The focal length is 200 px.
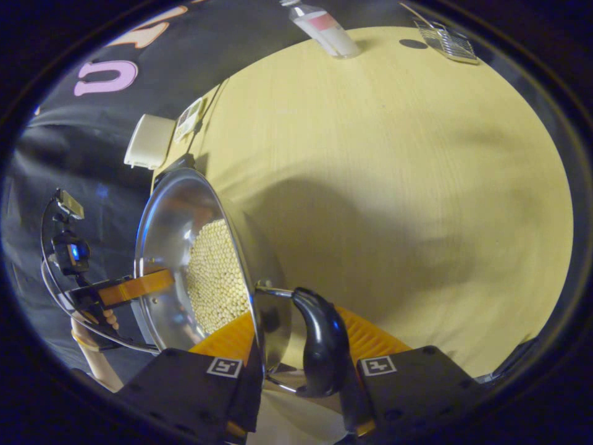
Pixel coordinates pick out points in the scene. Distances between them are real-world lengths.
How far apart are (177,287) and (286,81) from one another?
45.3cm

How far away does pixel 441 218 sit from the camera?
164 mm

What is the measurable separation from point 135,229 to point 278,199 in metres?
0.910

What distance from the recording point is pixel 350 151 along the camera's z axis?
224mm

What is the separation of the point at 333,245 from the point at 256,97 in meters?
0.370

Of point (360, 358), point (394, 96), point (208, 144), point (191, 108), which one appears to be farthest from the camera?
point (191, 108)

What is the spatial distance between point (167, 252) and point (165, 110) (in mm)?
649

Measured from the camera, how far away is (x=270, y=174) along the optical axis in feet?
0.970

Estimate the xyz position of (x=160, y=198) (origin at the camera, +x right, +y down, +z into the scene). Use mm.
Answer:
(-173, -37, 208)

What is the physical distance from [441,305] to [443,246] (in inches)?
2.87

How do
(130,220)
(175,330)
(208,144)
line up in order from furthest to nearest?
(130,220) > (208,144) > (175,330)

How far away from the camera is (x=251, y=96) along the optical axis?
34.5 cm

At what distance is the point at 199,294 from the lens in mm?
224

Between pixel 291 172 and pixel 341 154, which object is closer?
pixel 341 154

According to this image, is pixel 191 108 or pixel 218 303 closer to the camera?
pixel 218 303

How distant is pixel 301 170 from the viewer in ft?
0.864

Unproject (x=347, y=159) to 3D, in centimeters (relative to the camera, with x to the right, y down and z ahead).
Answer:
(6.2, -8.8, 22.7)

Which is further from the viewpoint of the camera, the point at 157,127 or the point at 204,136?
the point at 157,127

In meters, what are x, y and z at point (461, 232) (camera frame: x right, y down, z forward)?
(0.168, 0.010, 0.149)

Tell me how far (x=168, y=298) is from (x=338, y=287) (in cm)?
25.3

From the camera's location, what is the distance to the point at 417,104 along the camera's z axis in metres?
0.170

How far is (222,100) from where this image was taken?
41.5 cm

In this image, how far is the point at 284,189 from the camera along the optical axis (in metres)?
0.278
